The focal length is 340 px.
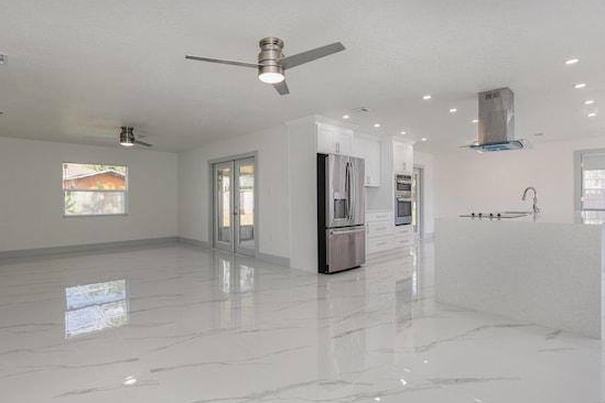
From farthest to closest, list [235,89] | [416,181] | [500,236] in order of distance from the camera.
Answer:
1. [416,181]
2. [235,89]
3. [500,236]

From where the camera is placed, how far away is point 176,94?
4393mm

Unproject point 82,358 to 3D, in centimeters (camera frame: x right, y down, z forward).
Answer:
(-167, 119, 258)

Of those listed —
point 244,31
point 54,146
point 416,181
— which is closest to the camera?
point 244,31

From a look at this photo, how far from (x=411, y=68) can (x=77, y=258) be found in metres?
7.32

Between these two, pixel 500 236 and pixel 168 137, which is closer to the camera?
pixel 500 236

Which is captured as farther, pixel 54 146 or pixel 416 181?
pixel 416 181

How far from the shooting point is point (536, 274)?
3.27m

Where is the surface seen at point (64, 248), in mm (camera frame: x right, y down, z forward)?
(-5501, 1079, 7846)

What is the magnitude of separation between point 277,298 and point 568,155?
785 cm

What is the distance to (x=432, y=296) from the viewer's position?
13.7ft

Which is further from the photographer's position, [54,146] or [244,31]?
[54,146]

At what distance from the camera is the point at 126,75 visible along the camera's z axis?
372 cm

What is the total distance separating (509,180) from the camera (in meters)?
9.10

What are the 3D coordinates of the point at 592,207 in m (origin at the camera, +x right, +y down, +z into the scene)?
(6.64, 0.14, 7.93)

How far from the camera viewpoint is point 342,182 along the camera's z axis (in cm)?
559

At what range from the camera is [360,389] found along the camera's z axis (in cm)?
216

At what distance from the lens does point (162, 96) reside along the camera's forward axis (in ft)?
14.7

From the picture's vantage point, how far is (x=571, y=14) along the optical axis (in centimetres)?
257

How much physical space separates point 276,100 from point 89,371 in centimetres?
365

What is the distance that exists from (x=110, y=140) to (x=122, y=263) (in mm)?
2723

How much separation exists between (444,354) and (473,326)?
76 centimetres

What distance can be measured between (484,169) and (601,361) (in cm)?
794
